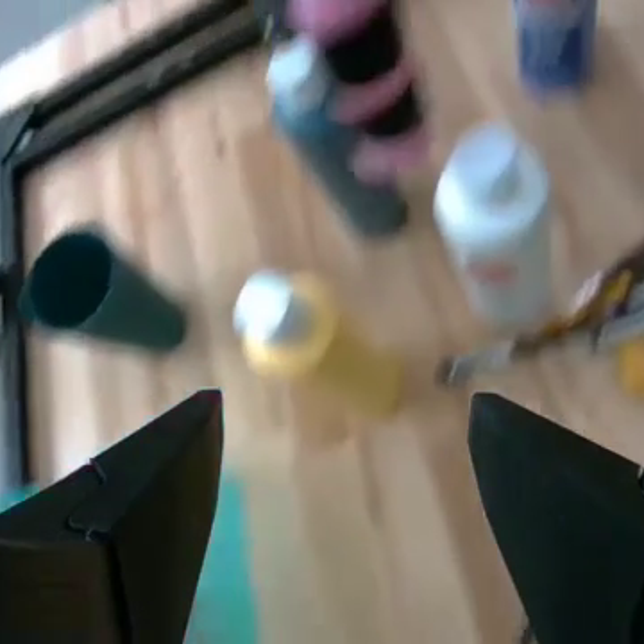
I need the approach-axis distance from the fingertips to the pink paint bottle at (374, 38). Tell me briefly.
Looks like 4.8 in.
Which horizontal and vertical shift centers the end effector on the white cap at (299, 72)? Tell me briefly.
Translate 0.5 in to the left and 3.0 in up.
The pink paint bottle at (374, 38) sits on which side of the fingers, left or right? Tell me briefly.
Easy: right.
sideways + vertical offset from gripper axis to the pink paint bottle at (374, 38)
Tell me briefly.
You'd move 0.6 in to the right and 3.2 in up.
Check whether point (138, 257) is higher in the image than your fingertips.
Yes.
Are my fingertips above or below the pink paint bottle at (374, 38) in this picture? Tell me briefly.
The fingertips appear below the pink paint bottle at (374, 38) in the picture.
